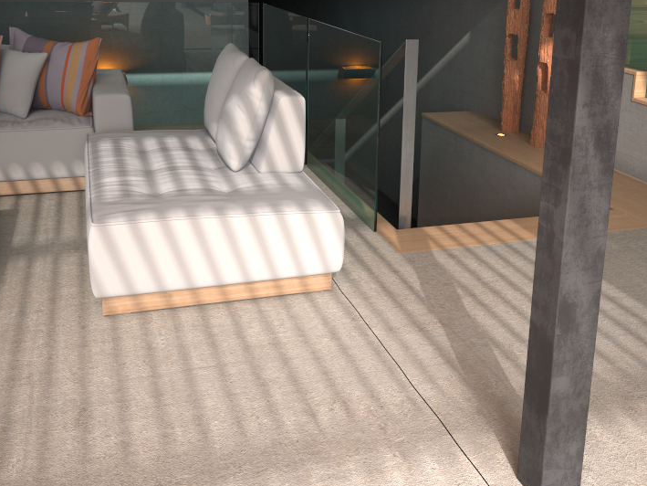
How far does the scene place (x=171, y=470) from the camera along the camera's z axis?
2344 millimetres

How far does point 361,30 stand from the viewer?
10161mm

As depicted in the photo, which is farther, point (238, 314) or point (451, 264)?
point (451, 264)

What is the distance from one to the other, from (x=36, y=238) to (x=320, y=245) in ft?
5.13

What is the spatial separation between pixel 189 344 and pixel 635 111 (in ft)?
11.5

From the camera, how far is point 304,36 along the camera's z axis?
5.17 meters

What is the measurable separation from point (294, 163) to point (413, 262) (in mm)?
730

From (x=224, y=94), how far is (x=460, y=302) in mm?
1678

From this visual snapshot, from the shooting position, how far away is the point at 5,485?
229cm

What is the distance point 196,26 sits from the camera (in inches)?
246

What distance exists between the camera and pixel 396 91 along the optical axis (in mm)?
9204

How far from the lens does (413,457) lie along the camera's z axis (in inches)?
94.3

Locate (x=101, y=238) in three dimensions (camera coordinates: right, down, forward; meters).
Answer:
(-0.82, -0.02, 3.07)

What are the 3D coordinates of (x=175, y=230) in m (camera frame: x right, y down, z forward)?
(-0.56, -0.05, 3.14)

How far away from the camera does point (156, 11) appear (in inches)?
241

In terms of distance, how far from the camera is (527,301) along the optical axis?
3388 millimetres

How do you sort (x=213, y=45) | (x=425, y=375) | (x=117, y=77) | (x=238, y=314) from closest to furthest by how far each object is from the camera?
(x=425, y=375) → (x=238, y=314) → (x=117, y=77) → (x=213, y=45)

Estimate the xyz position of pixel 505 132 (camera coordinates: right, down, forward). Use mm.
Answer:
(1476, -889, 6437)

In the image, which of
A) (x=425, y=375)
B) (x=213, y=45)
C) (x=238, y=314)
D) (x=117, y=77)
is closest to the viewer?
(x=425, y=375)

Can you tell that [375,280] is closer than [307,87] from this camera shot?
Yes

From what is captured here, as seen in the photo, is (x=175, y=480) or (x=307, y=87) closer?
(x=175, y=480)

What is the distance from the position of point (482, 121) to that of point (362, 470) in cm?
499

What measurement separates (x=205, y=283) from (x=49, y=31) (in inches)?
141
